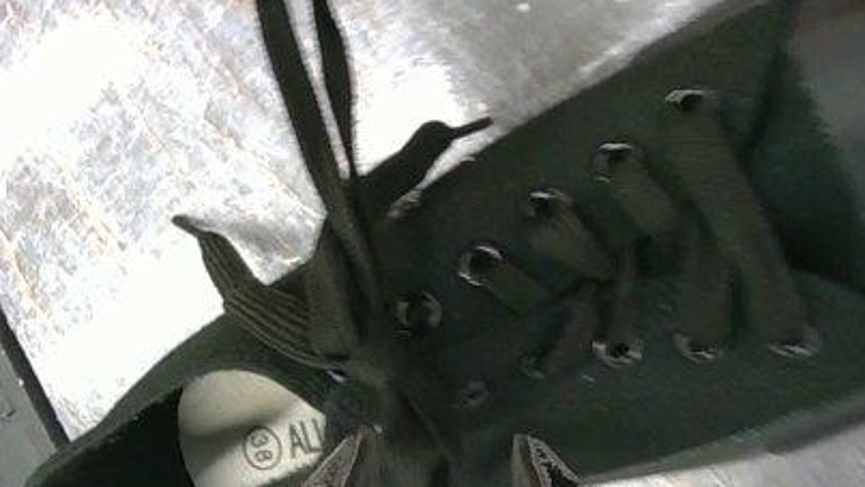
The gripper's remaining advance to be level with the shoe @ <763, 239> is 27 millimetres.
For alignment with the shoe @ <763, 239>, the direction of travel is right.
